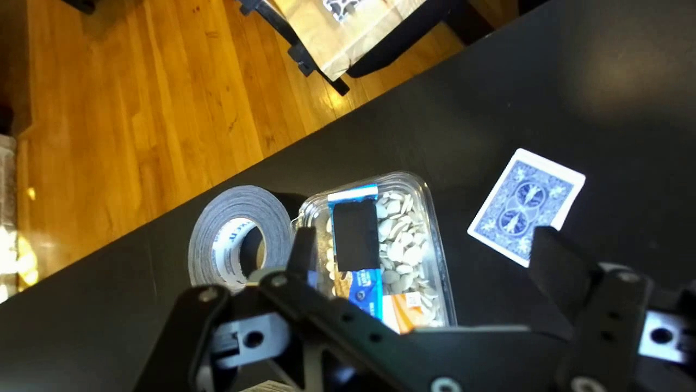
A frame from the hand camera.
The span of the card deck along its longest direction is 100 millimeters.
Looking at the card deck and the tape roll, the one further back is the tape roll.
